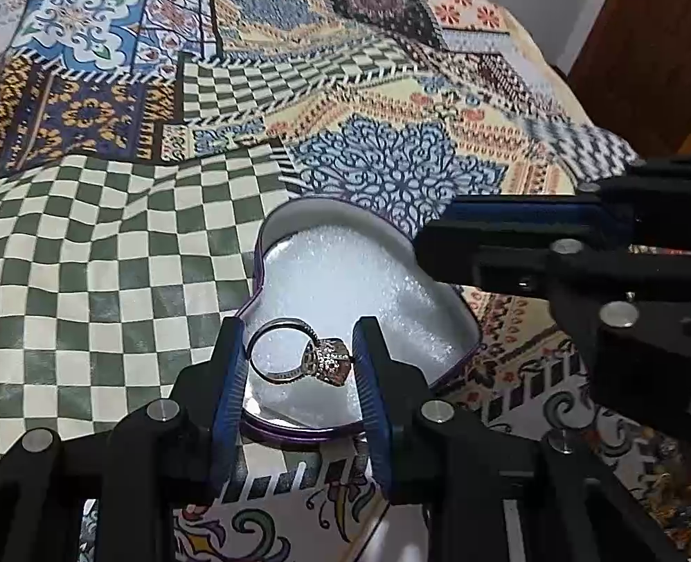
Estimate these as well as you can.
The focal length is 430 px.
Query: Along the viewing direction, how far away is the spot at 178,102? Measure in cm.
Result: 30.1 cm
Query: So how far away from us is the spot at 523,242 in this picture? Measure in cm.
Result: 9.9 cm
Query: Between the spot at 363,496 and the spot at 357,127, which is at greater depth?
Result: The spot at 357,127
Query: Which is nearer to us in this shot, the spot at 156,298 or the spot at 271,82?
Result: The spot at 156,298
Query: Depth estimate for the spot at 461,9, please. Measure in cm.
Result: 52.8 cm
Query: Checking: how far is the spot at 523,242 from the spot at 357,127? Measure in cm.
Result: 18.5 cm
